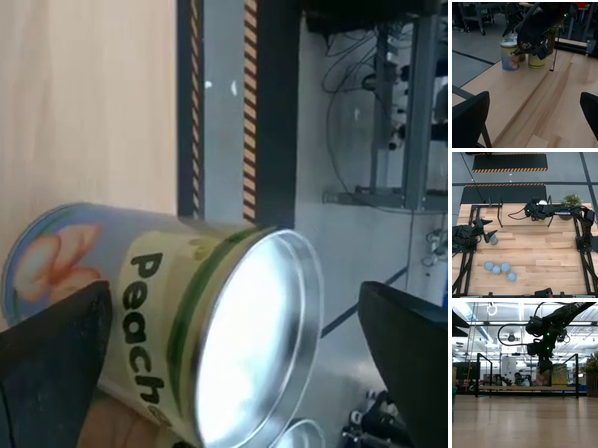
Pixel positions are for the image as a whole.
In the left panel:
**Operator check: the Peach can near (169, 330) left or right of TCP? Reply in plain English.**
I'm going with left.

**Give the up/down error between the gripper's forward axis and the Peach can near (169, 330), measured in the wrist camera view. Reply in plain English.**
Just 3 millimeters down.

